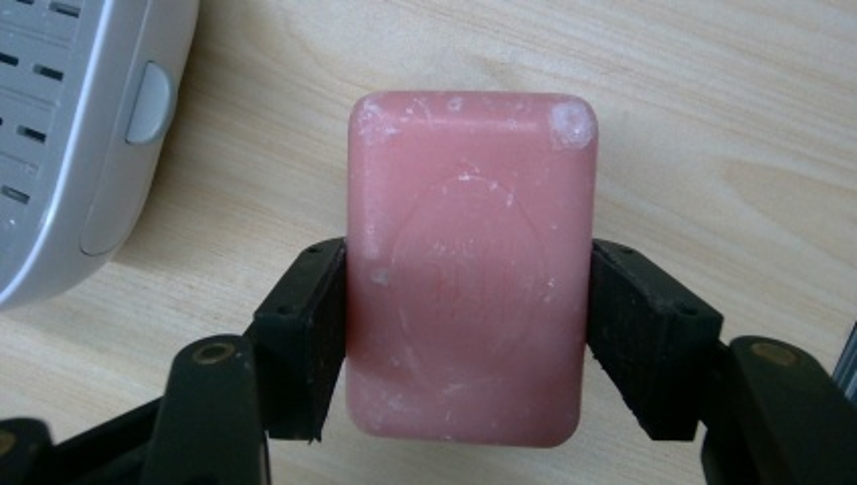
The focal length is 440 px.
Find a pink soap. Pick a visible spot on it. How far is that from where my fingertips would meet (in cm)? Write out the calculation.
Where the fingertips would meet: at (462, 267), depth ≈ 11.2 cm
Pink soap: at (469, 269), depth ≈ 8.6 cm
Forward = object depth − fingertip depth = 8.6 − 11.2 = -2.6 cm
Right of the fingertips ≈ -0.1 cm
Down from the fingertips ≈ -0.1 cm
Total distance = √(forward² + right² + down²) = √((-2.6)² + (-0.1)² + (-0.1)²) = 2.6 cm
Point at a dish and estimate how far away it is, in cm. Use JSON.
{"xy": [63, 132], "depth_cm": 10.9}
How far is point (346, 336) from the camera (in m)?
0.091
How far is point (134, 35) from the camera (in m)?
0.114
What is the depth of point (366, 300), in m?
0.088
